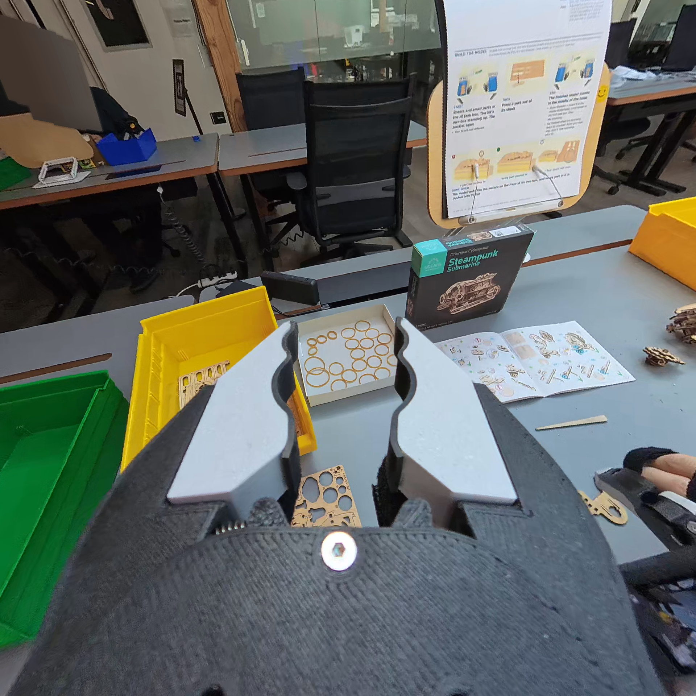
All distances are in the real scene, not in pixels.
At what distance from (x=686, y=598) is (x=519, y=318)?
49.3 centimetres

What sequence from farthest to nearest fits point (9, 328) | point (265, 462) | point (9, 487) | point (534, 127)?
point (9, 328)
point (534, 127)
point (9, 487)
point (265, 462)

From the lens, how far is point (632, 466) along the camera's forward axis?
24.6 cm

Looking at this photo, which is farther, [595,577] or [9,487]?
[9,487]

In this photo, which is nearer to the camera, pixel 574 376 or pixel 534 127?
pixel 574 376

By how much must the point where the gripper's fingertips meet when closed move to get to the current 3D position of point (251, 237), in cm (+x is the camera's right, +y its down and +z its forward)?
(-80.7, -90.5, 228.8)

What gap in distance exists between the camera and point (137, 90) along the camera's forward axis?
10.782 feet

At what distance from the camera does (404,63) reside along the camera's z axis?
11.694 ft

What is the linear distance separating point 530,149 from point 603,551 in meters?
0.697

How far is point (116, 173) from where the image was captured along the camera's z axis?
4.829 ft

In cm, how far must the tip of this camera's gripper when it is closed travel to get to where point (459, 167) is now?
53.5

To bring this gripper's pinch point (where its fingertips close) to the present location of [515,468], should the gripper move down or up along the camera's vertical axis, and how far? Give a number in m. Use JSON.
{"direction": "down", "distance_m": 0.042}

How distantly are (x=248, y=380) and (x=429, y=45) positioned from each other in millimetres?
5013

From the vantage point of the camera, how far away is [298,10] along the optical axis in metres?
2.934

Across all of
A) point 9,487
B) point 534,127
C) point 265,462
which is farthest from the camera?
point 534,127

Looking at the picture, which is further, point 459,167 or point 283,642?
point 459,167

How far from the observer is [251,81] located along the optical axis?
1.884m

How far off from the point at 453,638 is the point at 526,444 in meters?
0.047

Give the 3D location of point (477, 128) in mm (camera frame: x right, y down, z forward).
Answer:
(226, -382, 510)

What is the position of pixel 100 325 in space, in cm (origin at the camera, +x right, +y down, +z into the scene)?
(-56.2, -5.2, 66.4)

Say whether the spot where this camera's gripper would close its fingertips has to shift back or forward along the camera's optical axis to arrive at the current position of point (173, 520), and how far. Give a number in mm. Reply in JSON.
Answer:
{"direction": "back", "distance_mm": 94}

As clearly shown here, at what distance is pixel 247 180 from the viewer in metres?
1.827

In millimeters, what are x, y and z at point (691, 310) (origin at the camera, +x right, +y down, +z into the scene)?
(576, -62, 490)

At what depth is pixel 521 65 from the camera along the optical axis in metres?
0.479

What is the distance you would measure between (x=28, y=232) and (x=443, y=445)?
2686 mm

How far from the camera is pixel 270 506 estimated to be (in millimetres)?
60

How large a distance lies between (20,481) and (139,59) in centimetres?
461.6
